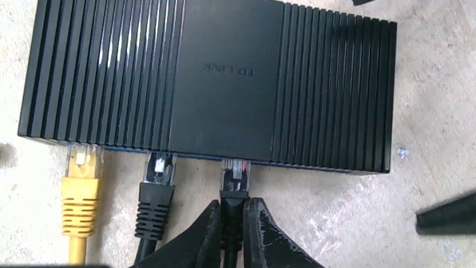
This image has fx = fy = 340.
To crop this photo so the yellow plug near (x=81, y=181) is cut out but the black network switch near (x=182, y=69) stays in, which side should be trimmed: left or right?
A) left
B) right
A
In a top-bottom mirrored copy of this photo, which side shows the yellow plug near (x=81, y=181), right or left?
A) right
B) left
B
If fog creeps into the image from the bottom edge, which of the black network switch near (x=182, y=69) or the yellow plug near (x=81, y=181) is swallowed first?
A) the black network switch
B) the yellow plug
B
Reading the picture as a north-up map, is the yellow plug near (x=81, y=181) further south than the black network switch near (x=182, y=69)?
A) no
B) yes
B
